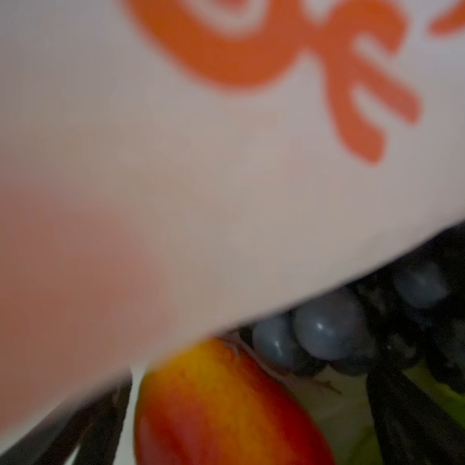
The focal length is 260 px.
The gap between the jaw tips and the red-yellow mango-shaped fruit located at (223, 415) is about 23 millimeters.
